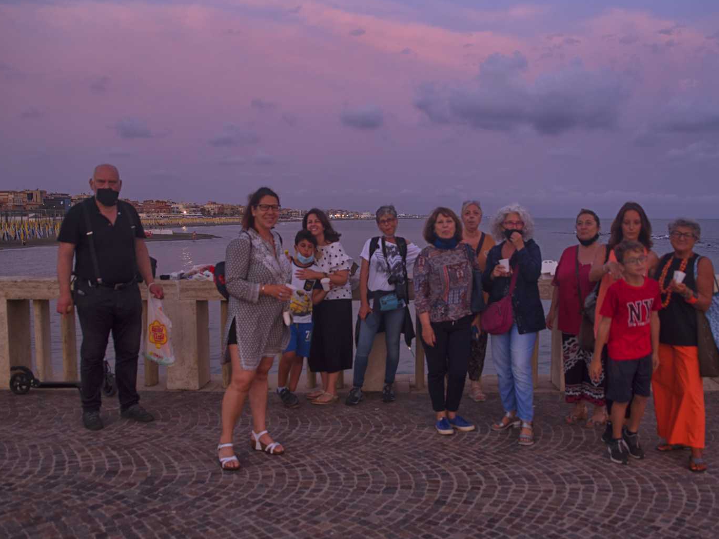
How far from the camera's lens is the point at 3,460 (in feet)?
16.3

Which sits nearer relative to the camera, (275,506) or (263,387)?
(275,506)

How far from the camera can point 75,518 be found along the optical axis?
3.95m

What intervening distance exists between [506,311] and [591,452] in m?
1.29

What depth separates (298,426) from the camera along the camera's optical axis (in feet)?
19.0

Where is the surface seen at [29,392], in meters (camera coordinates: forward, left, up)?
(7.04, 3.49, -1.32)

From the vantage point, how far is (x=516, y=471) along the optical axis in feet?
15.2

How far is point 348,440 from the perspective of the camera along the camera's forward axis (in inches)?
212

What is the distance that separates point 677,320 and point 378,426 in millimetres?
2654

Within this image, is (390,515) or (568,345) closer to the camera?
(390,515)

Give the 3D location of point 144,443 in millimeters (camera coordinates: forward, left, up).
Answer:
(5364, 1751, -1425)

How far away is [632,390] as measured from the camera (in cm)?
488

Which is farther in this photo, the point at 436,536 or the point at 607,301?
the point at 607,301

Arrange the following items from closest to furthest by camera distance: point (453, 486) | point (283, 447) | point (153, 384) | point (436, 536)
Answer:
point (436, 536) → point (453, 486) → point (283, 447) → point (153, 384)

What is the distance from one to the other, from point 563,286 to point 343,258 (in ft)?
7.00

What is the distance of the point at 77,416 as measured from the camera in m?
6.16

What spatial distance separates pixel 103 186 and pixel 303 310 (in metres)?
2.04

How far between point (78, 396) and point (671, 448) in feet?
18.8

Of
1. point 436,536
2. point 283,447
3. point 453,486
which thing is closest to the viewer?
point 436,536

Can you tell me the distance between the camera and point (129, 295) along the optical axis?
230 inches

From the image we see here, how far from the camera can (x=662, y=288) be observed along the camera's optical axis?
4876mm

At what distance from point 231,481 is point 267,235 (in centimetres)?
180

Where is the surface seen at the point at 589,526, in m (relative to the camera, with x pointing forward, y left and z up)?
(3.75, -1.36, -1.52)
